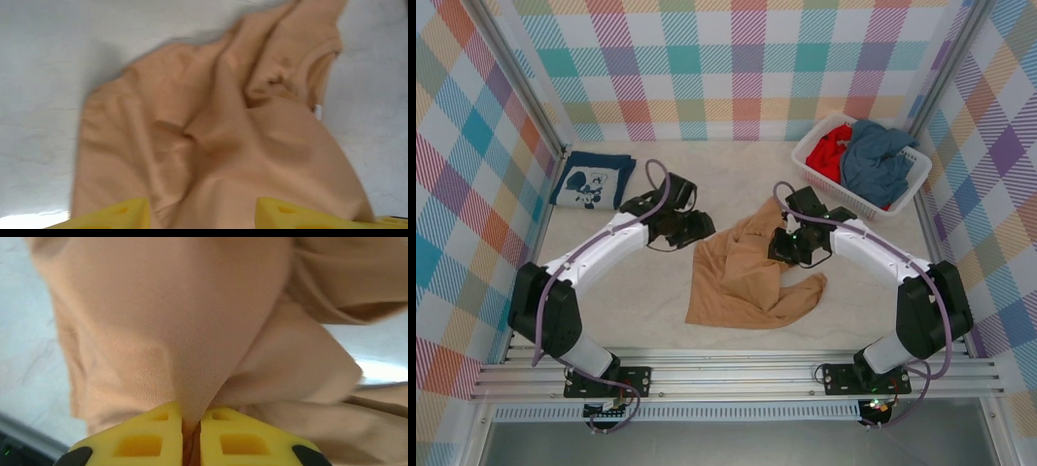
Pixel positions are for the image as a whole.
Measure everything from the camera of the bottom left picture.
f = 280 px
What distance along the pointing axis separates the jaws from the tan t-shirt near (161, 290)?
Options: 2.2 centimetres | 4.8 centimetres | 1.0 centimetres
2.2 centimetres
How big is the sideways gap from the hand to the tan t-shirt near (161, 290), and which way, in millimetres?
10 millimetres to the left.
